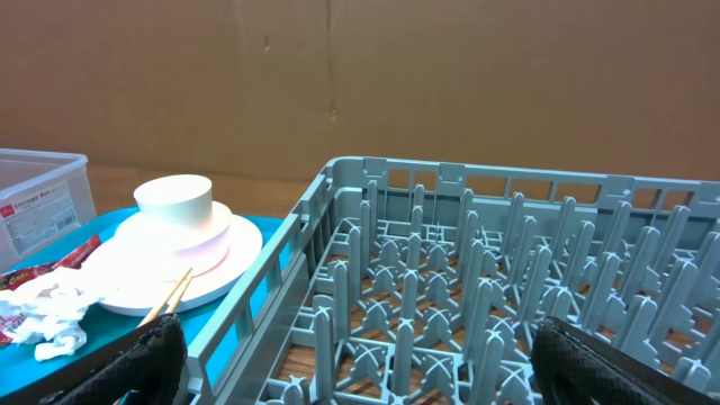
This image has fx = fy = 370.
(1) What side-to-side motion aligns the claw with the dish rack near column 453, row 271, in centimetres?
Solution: Right 10.2 centimetres.
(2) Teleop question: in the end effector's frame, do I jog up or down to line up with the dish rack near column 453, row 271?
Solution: Down.
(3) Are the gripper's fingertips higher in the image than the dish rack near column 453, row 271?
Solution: No.
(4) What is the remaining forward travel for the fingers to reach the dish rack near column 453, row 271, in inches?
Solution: 10.0 inches.
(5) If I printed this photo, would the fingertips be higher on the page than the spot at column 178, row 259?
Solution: No.
